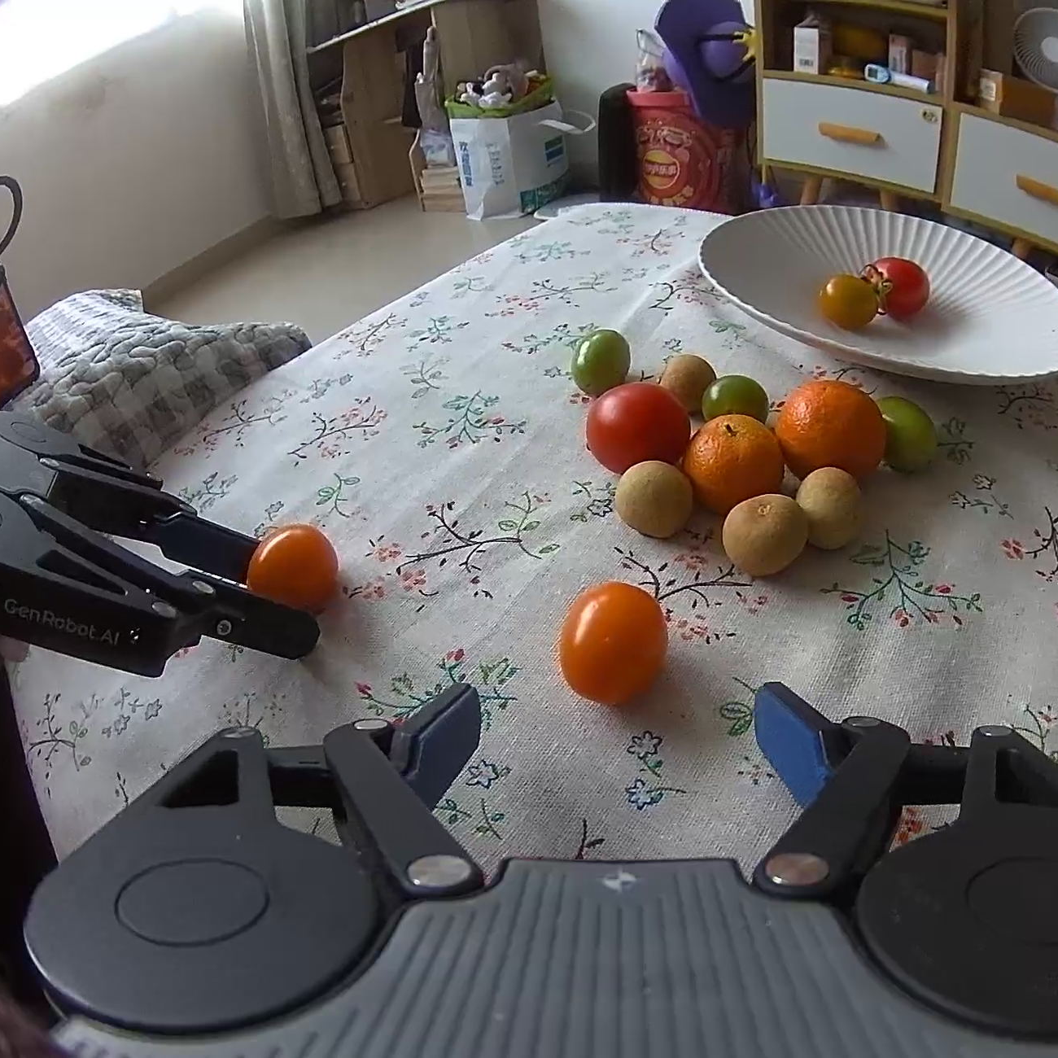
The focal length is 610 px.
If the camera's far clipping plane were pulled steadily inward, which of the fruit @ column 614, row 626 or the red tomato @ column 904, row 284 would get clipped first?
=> The red tomato.
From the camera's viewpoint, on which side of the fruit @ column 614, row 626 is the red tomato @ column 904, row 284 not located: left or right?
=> Left.
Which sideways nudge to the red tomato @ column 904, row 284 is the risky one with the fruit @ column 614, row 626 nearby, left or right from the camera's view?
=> Left.
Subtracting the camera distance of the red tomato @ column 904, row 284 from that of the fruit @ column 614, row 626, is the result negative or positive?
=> Negative.
